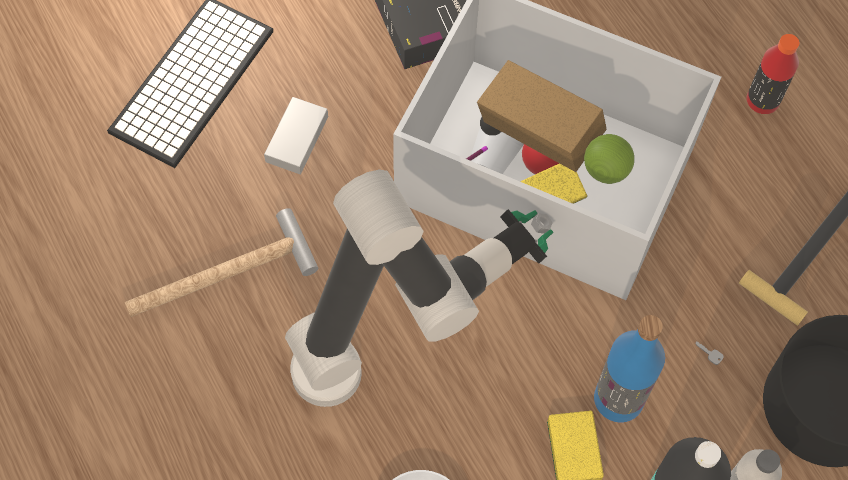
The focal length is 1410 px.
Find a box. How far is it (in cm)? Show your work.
Location: (296, 135)
Edge pixels: (278, 126), (314, 144)
Span in the image = sqrt((314 - 278)^2 + (144 - 126)^2) = 40 px
Real span: about 6.6 cm
Distance from the camera = focal length * real span / span in the image = 1410 * 6.6 / 40 = 232.7 cm
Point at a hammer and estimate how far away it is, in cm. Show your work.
Location: (234, 266)
Edge pixels: (156, 306), (304, 238)
Span in the image = sqrt((304 - 156)^2 + (306 - 238)^2) = 163 px
Real span: about 25.0 cm
Distance from the camera = focal length * real span / span in the image = 1410 * 25.0 / 163 = 216.3 cm
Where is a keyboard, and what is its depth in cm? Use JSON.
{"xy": [190, 82], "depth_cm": 233.4}
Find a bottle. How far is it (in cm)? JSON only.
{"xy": [758, 466], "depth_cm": 192.6}
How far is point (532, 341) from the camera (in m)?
2.166
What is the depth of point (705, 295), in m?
2.203
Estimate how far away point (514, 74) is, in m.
2.143
